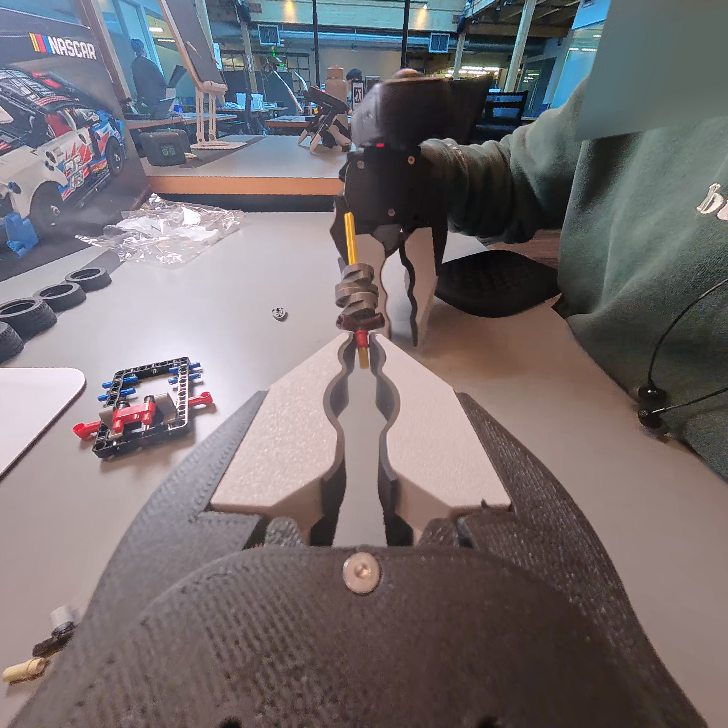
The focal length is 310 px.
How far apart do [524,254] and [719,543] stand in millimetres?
433

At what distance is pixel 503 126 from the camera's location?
2.880 metres

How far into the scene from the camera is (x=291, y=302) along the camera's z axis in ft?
1.213

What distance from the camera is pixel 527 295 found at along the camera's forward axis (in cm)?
36.1

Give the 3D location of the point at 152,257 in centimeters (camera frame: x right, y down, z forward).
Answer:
(-31.3, -15.8, 45.2)

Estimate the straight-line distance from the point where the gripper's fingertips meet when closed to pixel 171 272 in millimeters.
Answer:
398

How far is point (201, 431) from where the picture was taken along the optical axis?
22.2 cm

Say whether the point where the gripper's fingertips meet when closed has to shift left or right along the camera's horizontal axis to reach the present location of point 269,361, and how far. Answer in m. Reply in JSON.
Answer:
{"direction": "left", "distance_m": 0.089}

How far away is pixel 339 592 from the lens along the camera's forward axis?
0.157 feet

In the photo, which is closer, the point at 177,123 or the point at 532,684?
the point at 532,684

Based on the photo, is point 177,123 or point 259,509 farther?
point 177,123

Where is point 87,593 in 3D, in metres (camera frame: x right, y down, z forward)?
(-0.134, 0.111, 0.148)

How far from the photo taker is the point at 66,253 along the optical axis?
458 mm

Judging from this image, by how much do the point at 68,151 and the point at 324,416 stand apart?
0.633m

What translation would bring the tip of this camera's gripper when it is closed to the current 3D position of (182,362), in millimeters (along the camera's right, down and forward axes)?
(-160, 13, 117)

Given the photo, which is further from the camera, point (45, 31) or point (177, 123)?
point (177, 123)

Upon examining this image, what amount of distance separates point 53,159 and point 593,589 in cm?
68.2

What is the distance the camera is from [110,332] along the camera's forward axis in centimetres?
31.3

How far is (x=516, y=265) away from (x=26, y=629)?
0.523m

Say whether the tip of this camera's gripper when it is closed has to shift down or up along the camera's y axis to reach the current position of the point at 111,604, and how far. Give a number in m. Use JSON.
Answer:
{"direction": "down", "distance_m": 0.053}

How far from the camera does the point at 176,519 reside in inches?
2.41

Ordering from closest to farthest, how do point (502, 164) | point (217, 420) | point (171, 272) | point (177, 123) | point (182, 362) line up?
point (217, 420) < point (182, 362) < point (502, 164) < point (171, 272) < point (177, 123)

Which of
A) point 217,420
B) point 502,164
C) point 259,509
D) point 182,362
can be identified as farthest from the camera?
point 502,164

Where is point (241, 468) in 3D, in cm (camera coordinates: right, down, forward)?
(-2.9, 2.4, 7.2)

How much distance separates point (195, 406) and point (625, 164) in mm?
431

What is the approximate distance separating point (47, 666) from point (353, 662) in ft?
0.593

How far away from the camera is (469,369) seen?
0.928ft
